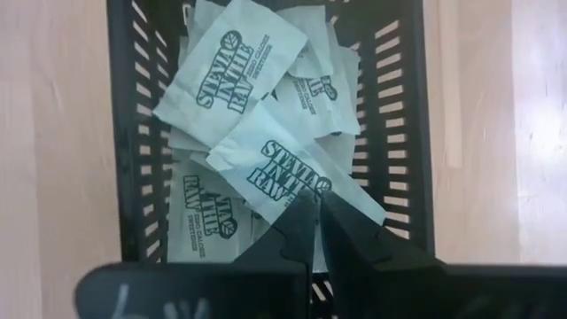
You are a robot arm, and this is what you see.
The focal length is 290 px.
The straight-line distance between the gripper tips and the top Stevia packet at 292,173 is 15 millimetres.
